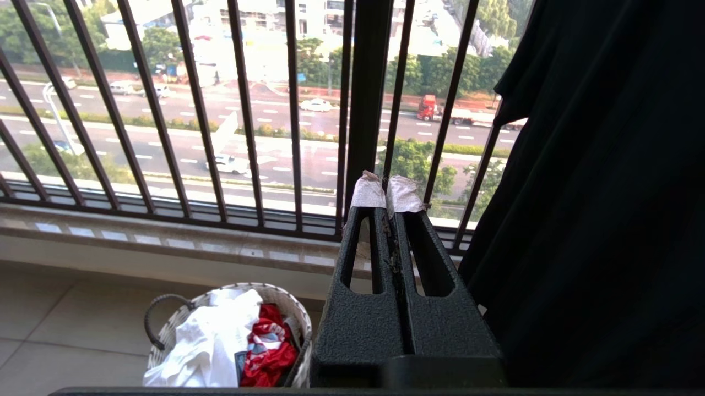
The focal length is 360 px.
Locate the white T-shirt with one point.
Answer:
(209, 341)

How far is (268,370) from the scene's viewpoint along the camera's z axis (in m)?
0.80

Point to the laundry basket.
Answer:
[294,313]
